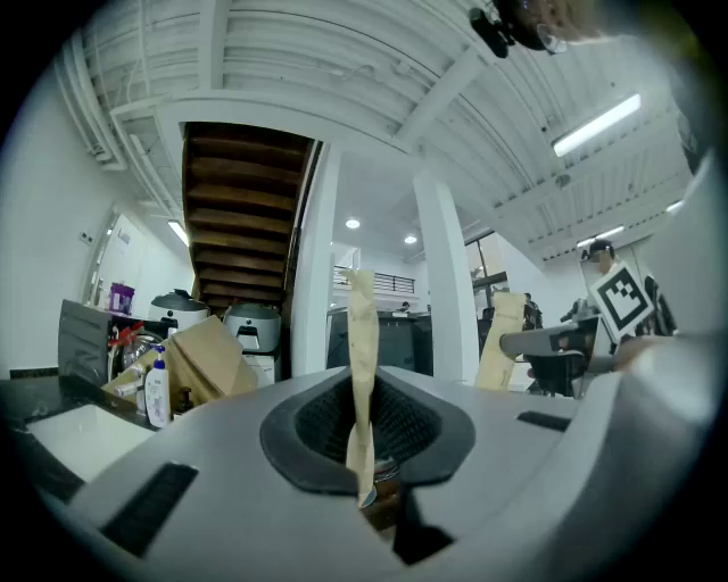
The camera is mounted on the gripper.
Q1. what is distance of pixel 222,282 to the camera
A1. Approx. 199.1cm

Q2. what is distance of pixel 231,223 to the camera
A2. Approx. 148.6cm

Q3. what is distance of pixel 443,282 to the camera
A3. Approx. 111.4cm

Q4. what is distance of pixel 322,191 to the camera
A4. Approx. 101.7cm

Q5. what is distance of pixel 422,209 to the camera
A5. Approx. 136.8cm

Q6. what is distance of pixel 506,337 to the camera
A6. Approx. 18.6cm

